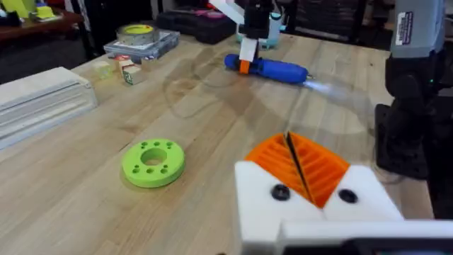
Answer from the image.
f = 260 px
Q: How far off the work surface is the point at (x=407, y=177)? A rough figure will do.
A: 0 centimeters
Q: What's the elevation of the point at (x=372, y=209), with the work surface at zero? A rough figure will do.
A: 21 centimeters
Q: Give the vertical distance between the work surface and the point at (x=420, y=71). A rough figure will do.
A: 14 centimeters
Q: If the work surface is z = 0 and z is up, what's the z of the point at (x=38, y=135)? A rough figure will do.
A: 0 centimeters
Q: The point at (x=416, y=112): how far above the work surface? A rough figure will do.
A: 8 centimeters
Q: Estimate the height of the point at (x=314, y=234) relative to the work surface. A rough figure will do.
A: 22 centimeters
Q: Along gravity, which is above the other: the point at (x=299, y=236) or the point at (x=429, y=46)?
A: the point at (x=299, y=236)
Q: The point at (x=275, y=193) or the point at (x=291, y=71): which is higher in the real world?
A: the point at (x=275, y=193)
